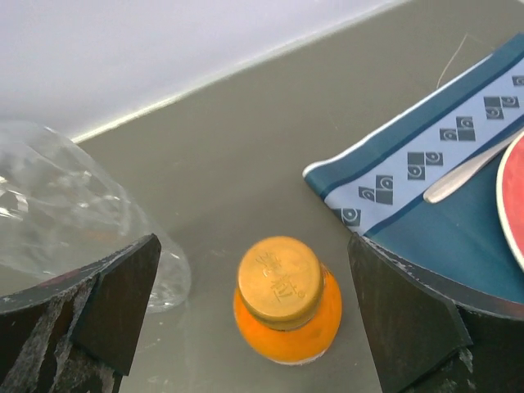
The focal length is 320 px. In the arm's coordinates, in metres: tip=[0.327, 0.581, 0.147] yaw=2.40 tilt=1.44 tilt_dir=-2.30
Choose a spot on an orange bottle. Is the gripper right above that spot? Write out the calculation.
Orange bottle: pixel (288, 299)
Going straight down, the gripper lands at: (255, 246)
Gap right in the picture ≈ 0.014 m
Gap up in the picture ≈ -0.025 m
Picture right, in the arm's axes = (cos(yaw), sin(yaw)) = (cos(2.40), sin(2.40)) = (-0.737, 0.675)
Picture up, in the arm's axes = (-sin(yaw), cos(yaw)) = (-0.675, -0.737)
Move = gap right × picture right + gap up × picture up = 0.014 × (-0.737, 0.675) + (-0.025) × (-0.675, -0.737) = (0.007, 0.028) m
New position = tip + move = (0.327, 0.581) + (0.007, 0.028) = (0.334, 0.609) m
Distance to move = √(0.007² + 0.028²) = 0.029 m
Lined up (within 0.02 m)? 0.029 ≥ 0.02, so no
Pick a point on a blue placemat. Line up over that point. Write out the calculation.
Blue placemat: pixel (373, 183)
Going straight down, the gripper lands at: (255, 246)
Gap right in the picture ≈ 0.092 m
Gap up in the picture ≈ 0.102 m
Picture right, in the arm's axes = (cos(yaw), sin(yaw)) = (cos(2.40), sin(2.40)) = (-0.737, 0.675)
Picture up, in the arm's axes = (-sin(yaw), cos(yaw)) = (-0.675, -0.737)
Move = gap right × picture right + gap up × picture up = 0.092 × (-0.737, 0.675) + 0.102 × (-0.675, -0.737) = (-0.137, -0.013) m
New position = tip + move = (0.327, 0.581) + (-0.137, -0.013) = (0.190, 0.568) m
Distance to move = √((-0.137)² + (-0.013)²) = 0.138 m
Lined up to begin with (within 0.02 m)? 0.138 ≥ 0.02, so no
